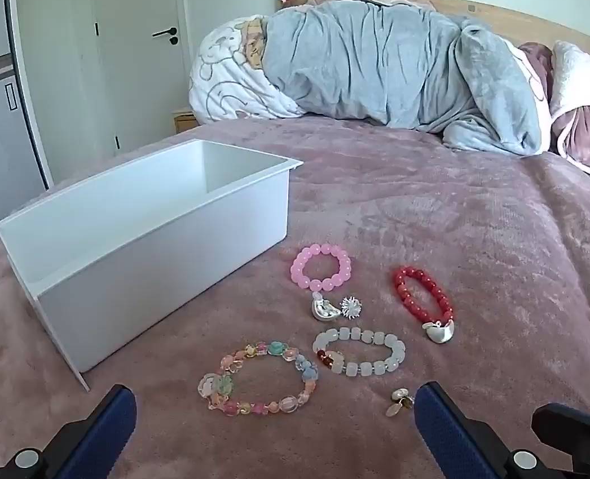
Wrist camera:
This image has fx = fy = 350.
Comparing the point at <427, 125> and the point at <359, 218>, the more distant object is the point at <427, 125>.
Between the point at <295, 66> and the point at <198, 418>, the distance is 961 mm.
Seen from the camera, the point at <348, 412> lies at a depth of 206 mm.
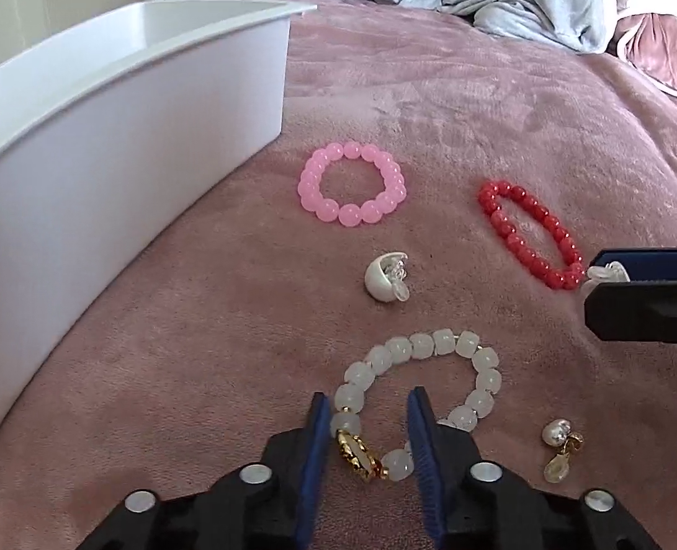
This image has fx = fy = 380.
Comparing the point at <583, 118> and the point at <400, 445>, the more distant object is the point at <583, 118>.
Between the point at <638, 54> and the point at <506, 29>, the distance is 371 mm.
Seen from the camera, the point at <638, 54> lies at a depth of 565 mm.
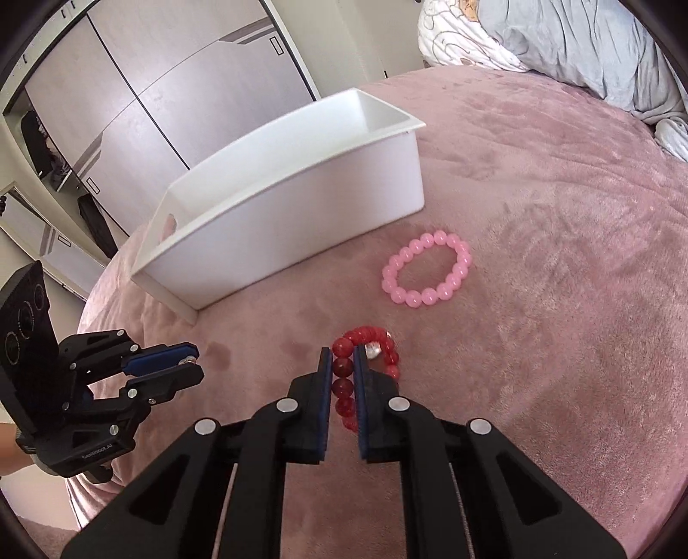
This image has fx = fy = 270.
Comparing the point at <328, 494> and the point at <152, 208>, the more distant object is the point at <152, 208>.
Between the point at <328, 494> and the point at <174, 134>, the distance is 1781 mm.
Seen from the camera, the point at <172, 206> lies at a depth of 291 mm.
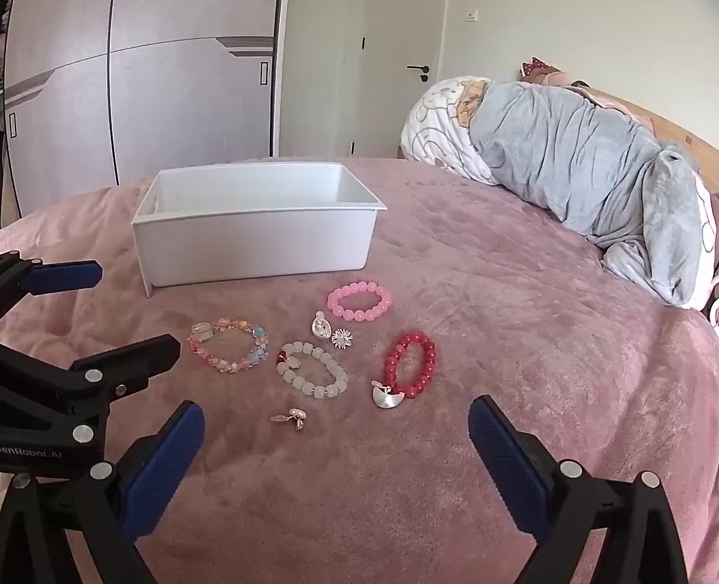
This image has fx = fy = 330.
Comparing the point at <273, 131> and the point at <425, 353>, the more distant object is the point at <273, 131>.
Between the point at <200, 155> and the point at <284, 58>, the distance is 1079 mm.
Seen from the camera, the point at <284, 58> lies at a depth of 1912 mm.
